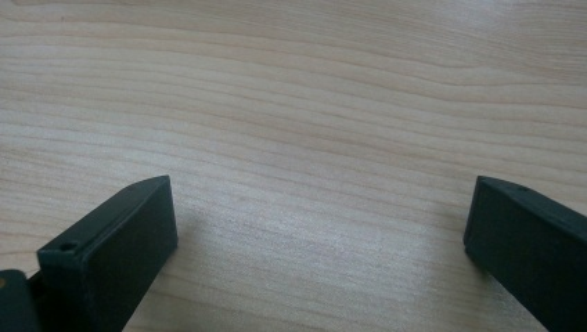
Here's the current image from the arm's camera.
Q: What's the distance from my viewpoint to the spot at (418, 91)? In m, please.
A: 0.122 m, roughly.
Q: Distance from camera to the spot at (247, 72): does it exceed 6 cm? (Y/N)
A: Y
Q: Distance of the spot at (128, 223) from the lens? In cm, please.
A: I'd estimate 6.1 cm.
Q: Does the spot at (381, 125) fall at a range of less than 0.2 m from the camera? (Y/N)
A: Y
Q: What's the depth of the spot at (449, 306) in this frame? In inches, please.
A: I'd estimate 3.4 in.
